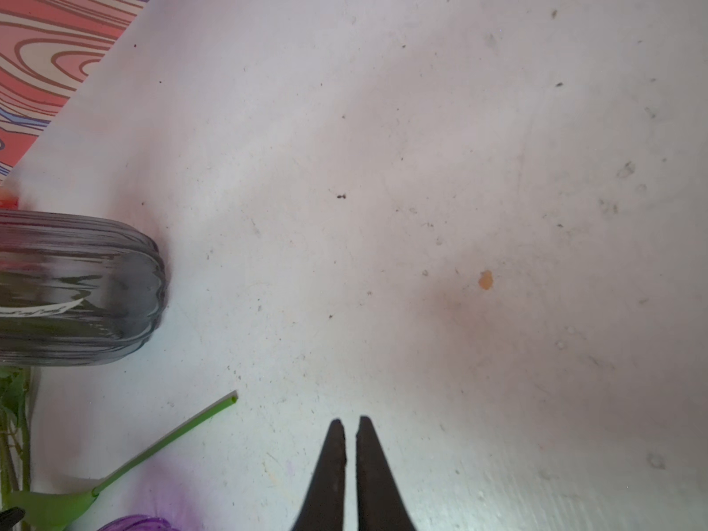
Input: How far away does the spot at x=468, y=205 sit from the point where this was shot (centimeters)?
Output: approx. 14.1 centimeters
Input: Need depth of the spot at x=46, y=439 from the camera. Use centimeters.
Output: approx. 28.6 centimeters
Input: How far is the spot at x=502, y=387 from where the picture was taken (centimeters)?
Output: approx. 12.5 centimeters
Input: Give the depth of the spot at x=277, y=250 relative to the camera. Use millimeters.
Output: approx. 188 millimeters
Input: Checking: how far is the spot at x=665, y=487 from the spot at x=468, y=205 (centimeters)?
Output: approx. 11.4 centimeters
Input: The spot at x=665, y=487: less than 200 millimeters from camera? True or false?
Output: true
